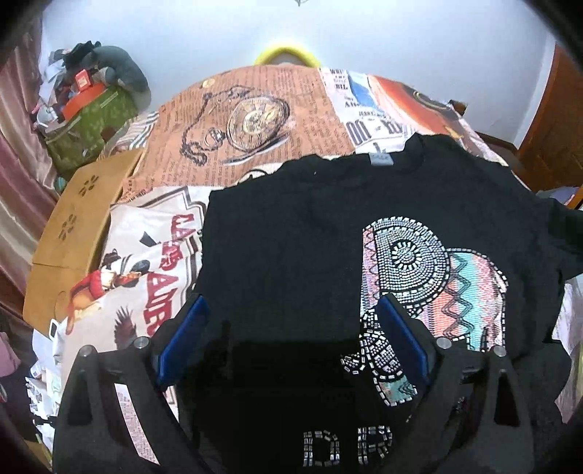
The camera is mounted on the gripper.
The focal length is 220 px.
Can you tell how far the point at (430, 283) is from the camera, in cm? Roughly is fine. Number only. -> 15
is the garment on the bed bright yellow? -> No, it's black or very dark.
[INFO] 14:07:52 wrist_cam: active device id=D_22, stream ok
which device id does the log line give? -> D_22
From this vantage point, how far off is the printed bedspread at (255, 121), in cm? Roughly is fine. Number only. -> 37
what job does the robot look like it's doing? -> It looks like it's handling a garment laid out on a bed, maybe to fold or straighten it.
Which object, pixel (313, 389) or the black T-shirt at (291, 248), has more distance to the camera? -> black T-shirt at (291, 248)
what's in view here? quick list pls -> A dark garment with a colorful patterned design, a printed bedspread, a yellowish wooden board, a pile of items in the corner, curtains and two dark gripper fingers.
